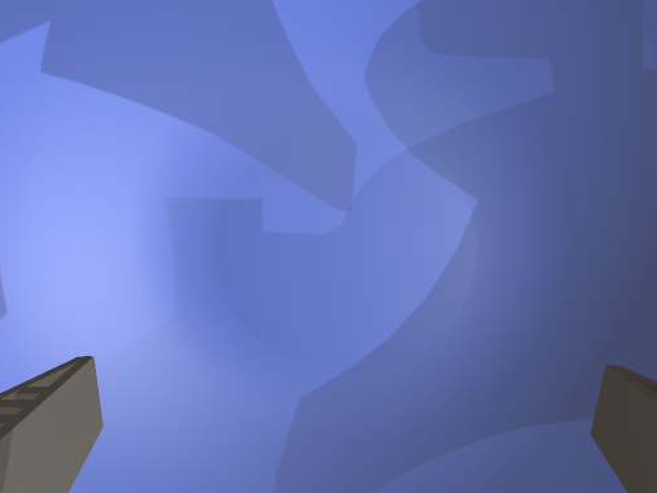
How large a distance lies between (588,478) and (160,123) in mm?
135

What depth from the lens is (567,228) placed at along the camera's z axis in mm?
117

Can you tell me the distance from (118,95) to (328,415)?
0.343 ft

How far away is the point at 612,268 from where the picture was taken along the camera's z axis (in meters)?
0.11

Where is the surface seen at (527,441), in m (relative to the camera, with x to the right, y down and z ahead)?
(0.053, 0.052, 0.129)

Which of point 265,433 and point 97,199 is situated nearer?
point 97,199

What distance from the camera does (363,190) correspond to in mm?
121

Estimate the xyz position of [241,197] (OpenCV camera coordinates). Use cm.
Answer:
(-2.3, -1.3, 12.3)

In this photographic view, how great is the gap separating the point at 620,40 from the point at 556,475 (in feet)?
0.34

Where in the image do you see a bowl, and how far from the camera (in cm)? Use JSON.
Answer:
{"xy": [337, 211], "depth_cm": 12.4}

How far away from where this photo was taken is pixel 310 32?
103 mm

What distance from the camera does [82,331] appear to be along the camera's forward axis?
0.396 ft

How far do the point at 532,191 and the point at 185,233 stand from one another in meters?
0.09

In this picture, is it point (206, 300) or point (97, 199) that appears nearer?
point (97, 199)

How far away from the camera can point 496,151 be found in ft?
0.38

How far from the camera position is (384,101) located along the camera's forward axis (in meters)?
0.11

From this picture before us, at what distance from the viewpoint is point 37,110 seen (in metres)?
0.09
